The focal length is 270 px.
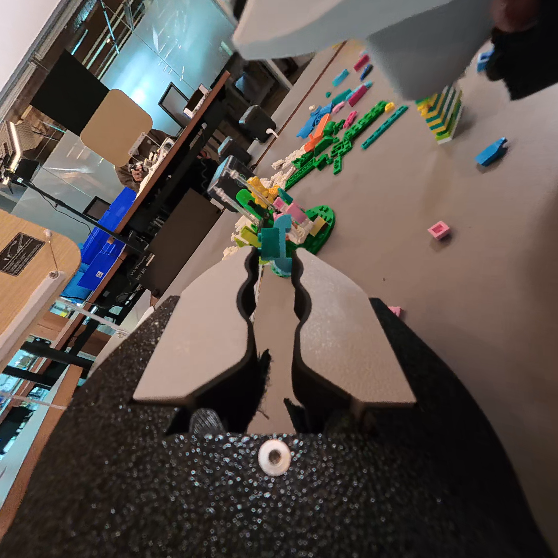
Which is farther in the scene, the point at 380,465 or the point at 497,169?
the point at 497,169

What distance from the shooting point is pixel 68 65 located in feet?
3.75

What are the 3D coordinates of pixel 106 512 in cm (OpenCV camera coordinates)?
(-2.7, 3.7, 4.3)

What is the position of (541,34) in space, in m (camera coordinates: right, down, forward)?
(0.060, -0.056, 0.062)

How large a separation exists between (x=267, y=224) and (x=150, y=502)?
20.9cm

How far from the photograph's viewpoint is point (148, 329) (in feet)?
0.26

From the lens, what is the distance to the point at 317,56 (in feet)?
2.04

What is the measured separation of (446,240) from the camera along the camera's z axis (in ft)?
0.49

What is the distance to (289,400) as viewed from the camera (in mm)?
169

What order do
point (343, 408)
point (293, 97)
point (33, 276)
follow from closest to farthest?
1. point (343, 408)
2. point (33, 276)
3. point (293, 97)

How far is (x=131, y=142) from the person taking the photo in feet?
4.74

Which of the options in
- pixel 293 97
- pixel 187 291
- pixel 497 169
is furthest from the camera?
pixel 293 97

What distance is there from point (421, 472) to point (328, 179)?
271 mm

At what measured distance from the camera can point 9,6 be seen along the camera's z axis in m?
2.42

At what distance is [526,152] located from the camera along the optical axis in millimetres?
140

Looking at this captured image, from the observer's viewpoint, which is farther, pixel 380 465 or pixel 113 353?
pixel 113 353

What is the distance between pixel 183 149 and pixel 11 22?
9.099 feet

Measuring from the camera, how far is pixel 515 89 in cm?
7.6

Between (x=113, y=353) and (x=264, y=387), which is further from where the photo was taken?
(x=264, y=387)

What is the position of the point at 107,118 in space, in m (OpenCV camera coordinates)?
(-0.890, -0.835, 1.339)

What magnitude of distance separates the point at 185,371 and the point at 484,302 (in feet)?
0.41

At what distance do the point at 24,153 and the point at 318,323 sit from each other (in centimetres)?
182.0

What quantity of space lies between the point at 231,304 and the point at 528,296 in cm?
11.7
